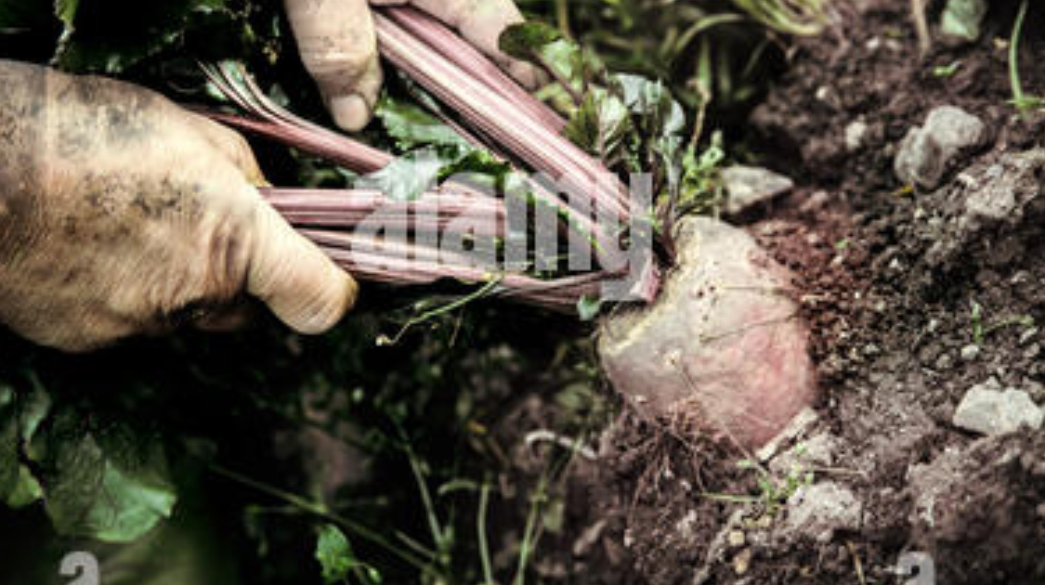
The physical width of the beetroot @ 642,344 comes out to 8 centimetres.
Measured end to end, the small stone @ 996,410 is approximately 3 centimetres.
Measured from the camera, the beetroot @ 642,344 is 43 centimetres away.
